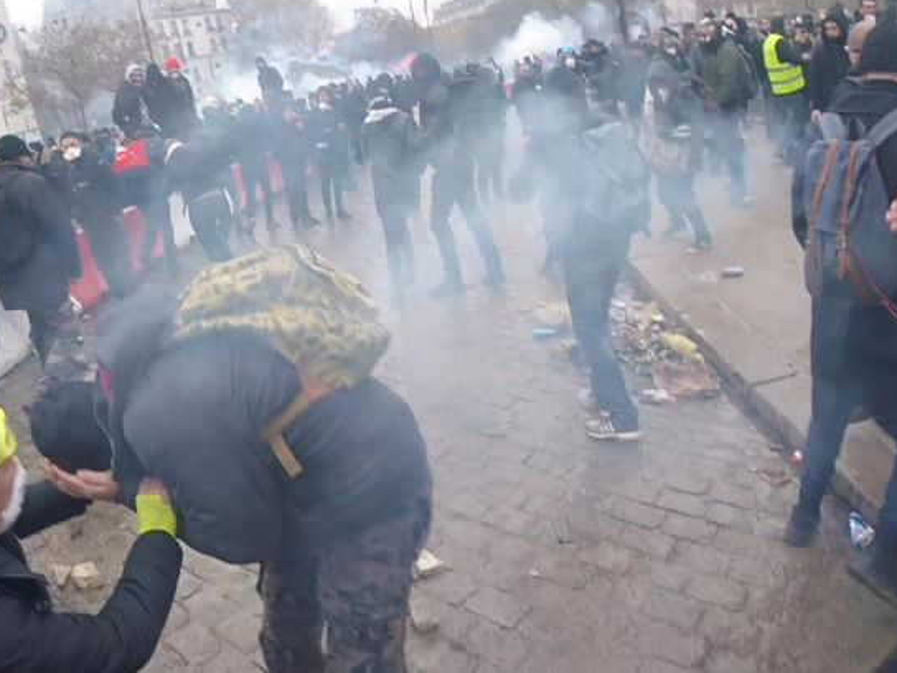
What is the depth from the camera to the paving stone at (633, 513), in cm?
407.8
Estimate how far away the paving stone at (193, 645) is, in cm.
361.3
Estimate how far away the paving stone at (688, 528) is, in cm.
391.4
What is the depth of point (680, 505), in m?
4.131
